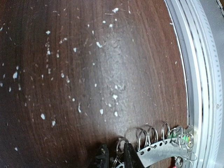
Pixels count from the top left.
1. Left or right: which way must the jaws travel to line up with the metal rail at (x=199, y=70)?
It's right for the metal rail at (x=199, y=70).
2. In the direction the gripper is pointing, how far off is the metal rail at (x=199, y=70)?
About 9.5 centimeters.
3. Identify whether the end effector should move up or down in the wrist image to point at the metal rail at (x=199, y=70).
Looks like up.
